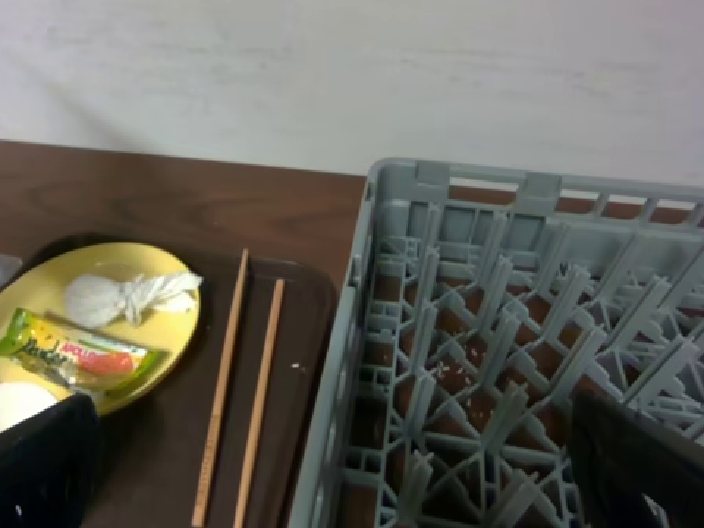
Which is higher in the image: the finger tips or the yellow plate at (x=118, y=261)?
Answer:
the yellow plate at (x=118, y=261)
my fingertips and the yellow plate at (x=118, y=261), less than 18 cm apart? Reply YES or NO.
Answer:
NO
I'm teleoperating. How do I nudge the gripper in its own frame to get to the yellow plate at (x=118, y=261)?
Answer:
left by 20.1 cm; down by 11.9 cm; forward by 34.3 cm
